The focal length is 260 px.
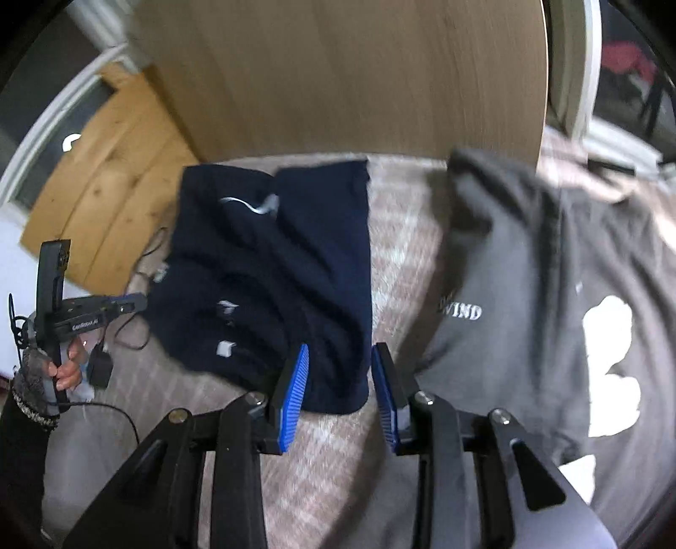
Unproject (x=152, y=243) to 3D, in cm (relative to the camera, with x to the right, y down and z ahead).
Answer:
(-33.1, -6.3, 37.5)

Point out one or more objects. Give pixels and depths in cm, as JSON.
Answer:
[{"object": "navy garment", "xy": [271, 270], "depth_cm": 20.6}, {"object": "grey T-shirt", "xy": [528, 296], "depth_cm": 15.0}]

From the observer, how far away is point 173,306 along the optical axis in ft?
0.746

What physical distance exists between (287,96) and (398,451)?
1.209 ft

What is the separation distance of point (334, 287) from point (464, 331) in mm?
96

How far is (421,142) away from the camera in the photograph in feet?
0.839

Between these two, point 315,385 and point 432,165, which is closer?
point 315,385

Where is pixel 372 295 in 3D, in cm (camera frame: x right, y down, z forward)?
(2.6, 1.2, 19.5)

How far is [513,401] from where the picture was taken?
126mm

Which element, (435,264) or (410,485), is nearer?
(410,485)

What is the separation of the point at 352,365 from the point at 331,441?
5.9 cm

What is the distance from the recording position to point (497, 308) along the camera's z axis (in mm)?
156

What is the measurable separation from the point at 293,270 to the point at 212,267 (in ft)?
0.321

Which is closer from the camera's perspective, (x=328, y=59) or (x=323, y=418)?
(x=323, y=418)

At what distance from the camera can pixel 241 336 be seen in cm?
20.0

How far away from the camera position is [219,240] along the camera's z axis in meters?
0.240

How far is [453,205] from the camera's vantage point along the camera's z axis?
0.198m

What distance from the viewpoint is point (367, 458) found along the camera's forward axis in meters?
0.144
